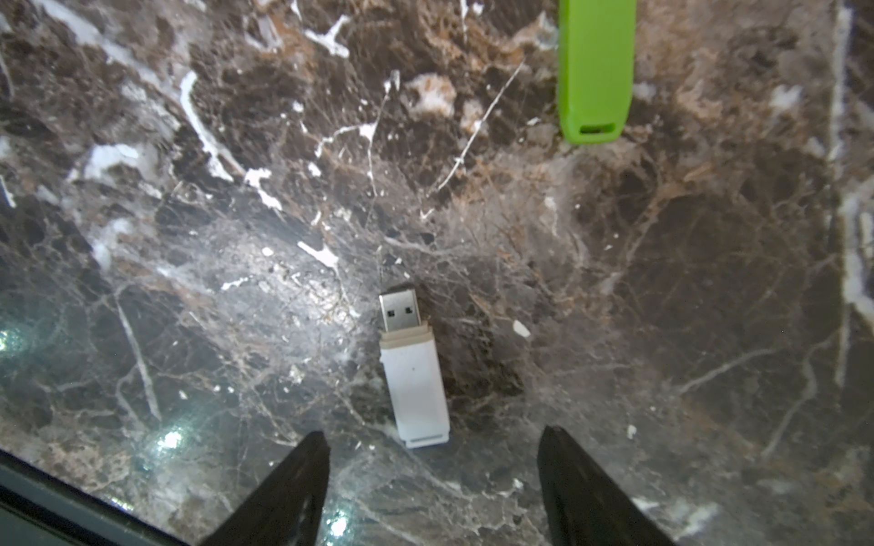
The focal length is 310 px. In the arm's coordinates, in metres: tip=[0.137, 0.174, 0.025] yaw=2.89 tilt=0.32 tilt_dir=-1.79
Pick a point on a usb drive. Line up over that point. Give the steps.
Usb drive: at (408, 351)
Where the gripper would land: (437, 423)
Offset right in the picture ≈ -0.010 m
Offset up in the picture ≈ 0.025 m
Picture right, in the arm's axes = (cos(yaw), sin(yaw)) = (cos(2.89), sin(2.89)) = (-0.969, 0.249)
Picture up, in the arm's axes = (-sin(yaw), cos(yaw)) = (-0.249, -0.969)
Move = offset right × picture right + offset up × picture up = -0.010 × (-0.969, 0.249) + 0.025 × (-0.249, -0.969) = (0.003, -0.027) m
Target = tip + move = (0.137, 0.174) + (0.003, -0.027) = (0.140, 0.147) m
Distance to move = √(0.003² + (-0.027)²) = 0.027 m
Lined up already (within 0.02 m)? 0.027 ≥ 0.02, so no
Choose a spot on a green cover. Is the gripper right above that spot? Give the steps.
Green cover: at (596, 23)
Where the gripper would land: (437, 423)
Offset right in the picture ≈ 0.044 m
Offset up in the picture ≈ 0.115 m
Picture right, in the arm's axes = (cos(yaw), sin(yaw)) = (cos(2.89), sin(2.89)) = (-0.969, 0.249)
Picture up, in the arm's axes = (-sin(yaw), cos(yaw)) = (-0.249, -0.969)
Move = offset right × picture right + offset up × picture up = 0.044 × (-0.969, 0.249) + 0.115 × (-0.249, -0.969) = (-0.071, -0.100) m
Target = tip + move = (0.137, 0.174) + (-0.071, -0.100) = (0.066, 0.074) m
Distance to move = √((-0.071)² + (-0.100)²) = 0.123 m
Lined up (within 0.02 m)? 0.123 ≥ 0.02, so no
